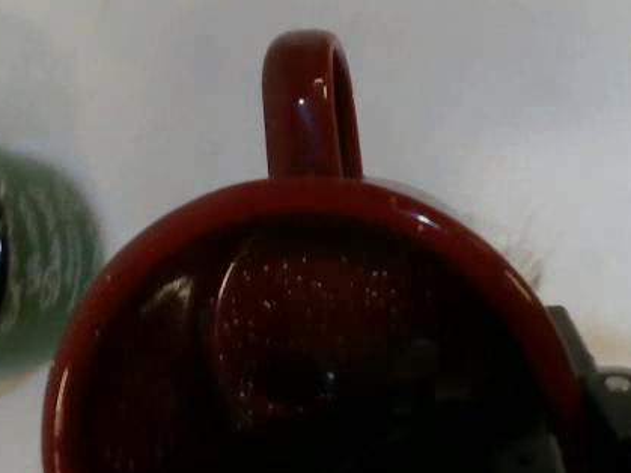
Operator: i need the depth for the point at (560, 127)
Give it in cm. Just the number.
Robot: 29.6
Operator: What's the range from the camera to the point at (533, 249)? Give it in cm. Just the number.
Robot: 29.7
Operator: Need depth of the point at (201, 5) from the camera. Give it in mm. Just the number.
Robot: 325
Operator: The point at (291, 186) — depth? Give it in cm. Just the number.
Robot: 15.3
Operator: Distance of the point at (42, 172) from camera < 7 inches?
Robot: no
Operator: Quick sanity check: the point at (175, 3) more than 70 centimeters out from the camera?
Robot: no
